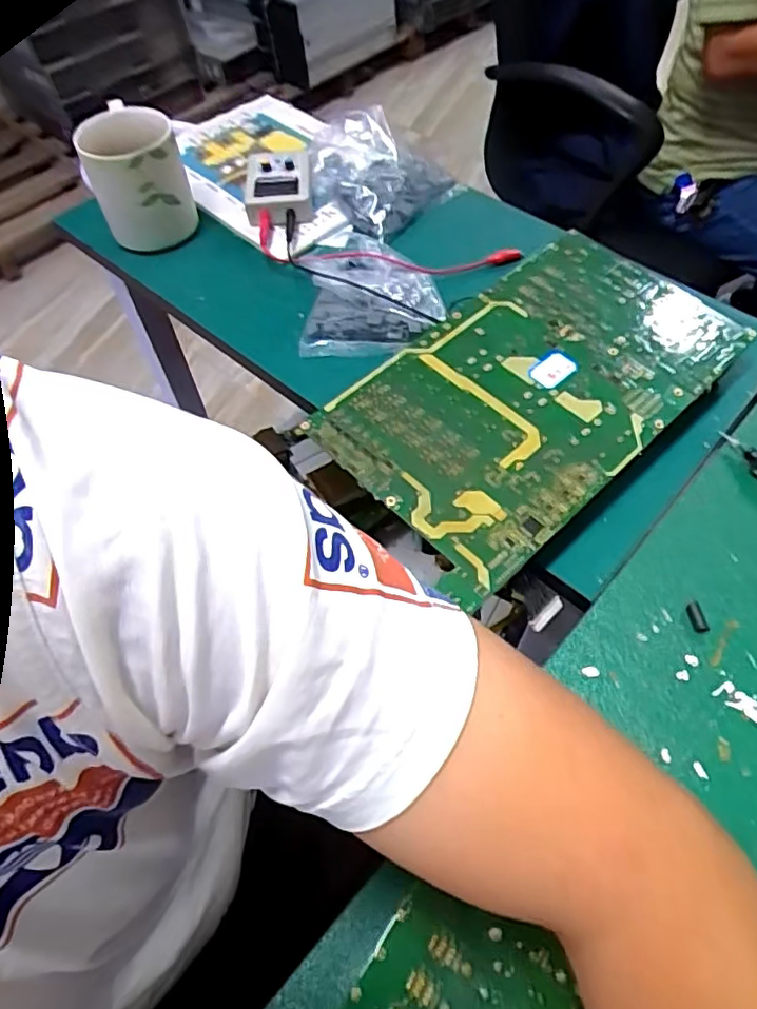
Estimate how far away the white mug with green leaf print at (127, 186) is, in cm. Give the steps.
Edges: (114, 101), (159, 253)
Physical span ~ 15.9 cm
Span in the image = sqrt((159 - 114)**2 + (253 - 101)**2) = 159 px
Focal length ~ 620 px
Depth = focal length * physical span / span in the image = 620 * 15.9 / 159 = 62.0 cm
